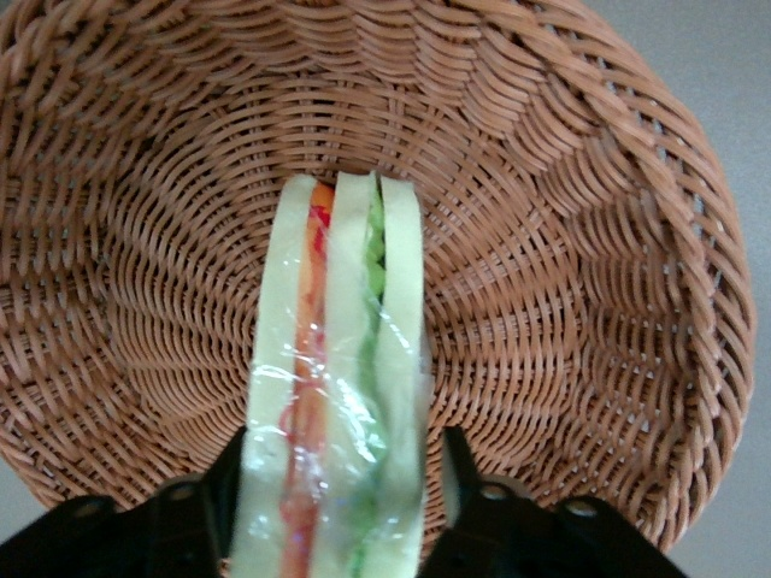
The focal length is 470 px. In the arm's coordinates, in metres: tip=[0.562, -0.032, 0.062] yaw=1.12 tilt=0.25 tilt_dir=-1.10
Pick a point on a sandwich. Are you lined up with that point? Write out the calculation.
Sandwich: at (343, 349)
Going straight down, the gripper lands at: (354, 444)
Gap right in the image ≈ 0.001 m
Gap up in the image ≈ 0.044 m
Image right, in the arm's axes = (cos(yaw), sin(yaw)) = (cos(1.12), sin(1.12)) = (0.436, 0.900)
Image up, in the arm's axes = (-sin(yaw), cos(yaw)) = (-0.900, 0.436)
Move = gap right × image right + gap up × image up = 0.001 × (0.436, 0.900) + 0.044 × (-0.900, 0.436) = (-0.039, 0.020) m
Goal = tip + move = (0.562, -0.032) + (-0.039, 0.020) = (0.523, -0.012) m
Length of the move = √((-0.039)² + 0.020²) = 0.044 m
Lined up (within 0.02 m)? 0.044 ≥ 0.02, so no
